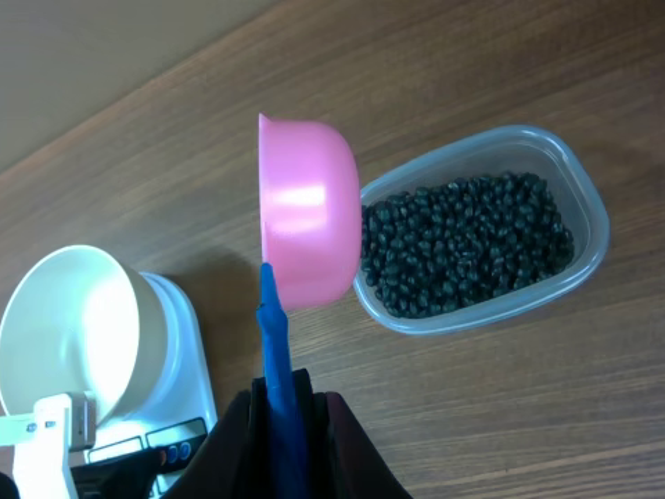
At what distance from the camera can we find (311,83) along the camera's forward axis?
464 millimetres

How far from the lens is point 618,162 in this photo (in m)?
0.355

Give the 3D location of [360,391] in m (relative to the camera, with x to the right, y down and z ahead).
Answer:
(0.022, 0.117, 0.374)

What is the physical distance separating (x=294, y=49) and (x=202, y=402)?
372 mm

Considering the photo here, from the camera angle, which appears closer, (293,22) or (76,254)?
(76,254)

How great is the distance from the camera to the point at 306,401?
3.58 inches

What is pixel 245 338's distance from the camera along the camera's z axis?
41.6 cm

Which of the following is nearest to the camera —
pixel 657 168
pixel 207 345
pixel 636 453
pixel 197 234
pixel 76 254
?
pixel 636 453

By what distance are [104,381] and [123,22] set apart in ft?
1.254

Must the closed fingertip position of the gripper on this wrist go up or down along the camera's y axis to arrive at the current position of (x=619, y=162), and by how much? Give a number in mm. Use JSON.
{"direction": "up", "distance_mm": 99}

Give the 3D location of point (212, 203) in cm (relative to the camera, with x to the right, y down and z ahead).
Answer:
(-12.8, -4.9, 46.9)

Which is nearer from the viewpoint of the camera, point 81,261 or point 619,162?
point 619,162

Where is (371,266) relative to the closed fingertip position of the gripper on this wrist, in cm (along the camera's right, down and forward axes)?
(3.6, -2.2, 22.7)

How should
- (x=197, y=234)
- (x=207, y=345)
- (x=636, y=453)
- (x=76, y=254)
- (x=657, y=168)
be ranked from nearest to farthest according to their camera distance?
(x=636, y=453)
(x=657, y=168)
(x=76, y=254)
(x=207, y=345)
(x=197, y=234)

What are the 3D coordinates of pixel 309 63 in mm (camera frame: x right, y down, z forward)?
(-25, -196, 471)

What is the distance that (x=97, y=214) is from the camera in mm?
522

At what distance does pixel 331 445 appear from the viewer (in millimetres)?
73

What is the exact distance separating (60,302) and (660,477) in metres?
0.494

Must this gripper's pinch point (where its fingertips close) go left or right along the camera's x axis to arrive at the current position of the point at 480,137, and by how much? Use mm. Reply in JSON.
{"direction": "right", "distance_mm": 109}

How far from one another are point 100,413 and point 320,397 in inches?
15.40

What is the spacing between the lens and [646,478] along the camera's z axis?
12.02 inches

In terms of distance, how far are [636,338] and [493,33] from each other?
0.903 ft

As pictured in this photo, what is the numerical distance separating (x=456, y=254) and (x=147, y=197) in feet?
1.161

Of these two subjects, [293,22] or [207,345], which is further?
[293,22]

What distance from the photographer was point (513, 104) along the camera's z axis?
15.41 inches

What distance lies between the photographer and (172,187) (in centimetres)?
49.2

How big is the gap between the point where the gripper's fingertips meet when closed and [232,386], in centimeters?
34.1
